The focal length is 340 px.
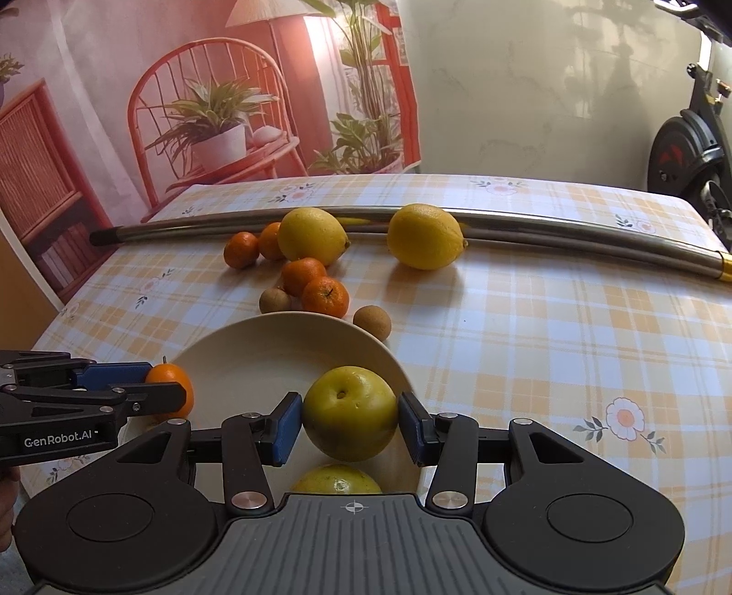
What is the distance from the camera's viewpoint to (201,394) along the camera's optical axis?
0.229m

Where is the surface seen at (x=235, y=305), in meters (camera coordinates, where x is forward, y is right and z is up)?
(0.303, -0.105, 0.013)

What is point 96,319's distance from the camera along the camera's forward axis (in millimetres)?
348

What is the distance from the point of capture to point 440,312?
249 millimetres

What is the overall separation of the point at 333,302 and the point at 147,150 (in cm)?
66.0

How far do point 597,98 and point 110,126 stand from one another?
60.03 inches

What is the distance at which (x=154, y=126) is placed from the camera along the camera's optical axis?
22.47 inches

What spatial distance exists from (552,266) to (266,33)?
0.832 m

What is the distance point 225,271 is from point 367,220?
158 millimetres

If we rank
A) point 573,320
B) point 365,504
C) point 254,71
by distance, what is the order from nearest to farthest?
point 365,504, point 573,320, point 254,71

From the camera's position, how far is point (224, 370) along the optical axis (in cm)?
23.8

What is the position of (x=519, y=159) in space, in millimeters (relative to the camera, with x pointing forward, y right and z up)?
(1134, 674, 641)

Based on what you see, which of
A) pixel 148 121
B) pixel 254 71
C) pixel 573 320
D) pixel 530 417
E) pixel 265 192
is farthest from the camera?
pixel 254 71

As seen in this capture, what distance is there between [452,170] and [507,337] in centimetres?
125.4

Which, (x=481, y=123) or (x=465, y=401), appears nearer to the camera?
(x=465, y=401)

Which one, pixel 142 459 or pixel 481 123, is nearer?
pixel 142 459

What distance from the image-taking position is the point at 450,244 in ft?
0.822

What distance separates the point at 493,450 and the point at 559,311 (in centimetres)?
18.7

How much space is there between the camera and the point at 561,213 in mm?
310

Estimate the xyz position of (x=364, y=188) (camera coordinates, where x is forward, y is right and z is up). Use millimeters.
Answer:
(422, 19, 170)

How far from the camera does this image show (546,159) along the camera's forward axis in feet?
3.574

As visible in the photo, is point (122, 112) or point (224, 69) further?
point (224, 69)

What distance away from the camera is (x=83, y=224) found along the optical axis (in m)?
0.554
